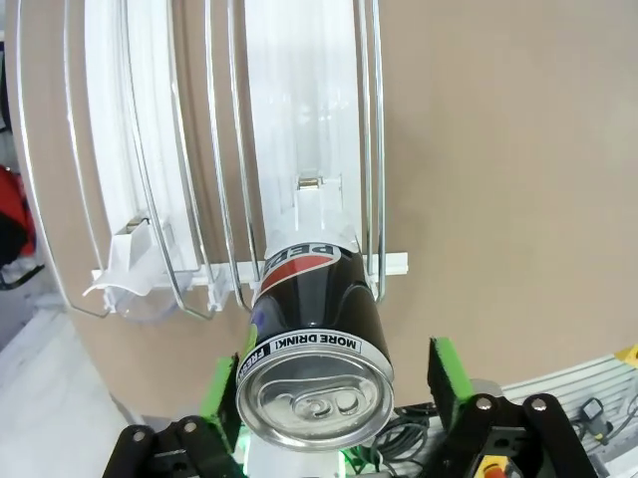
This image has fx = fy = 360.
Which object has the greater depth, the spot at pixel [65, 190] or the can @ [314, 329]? spot at pixel [65, 190]
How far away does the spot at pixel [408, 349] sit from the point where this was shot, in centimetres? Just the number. 29.4
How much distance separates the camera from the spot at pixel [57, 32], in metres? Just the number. 0.172
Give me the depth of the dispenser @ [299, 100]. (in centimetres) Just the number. 20.4
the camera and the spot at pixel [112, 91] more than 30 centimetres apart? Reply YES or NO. NO
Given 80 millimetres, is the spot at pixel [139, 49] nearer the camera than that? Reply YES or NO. NO
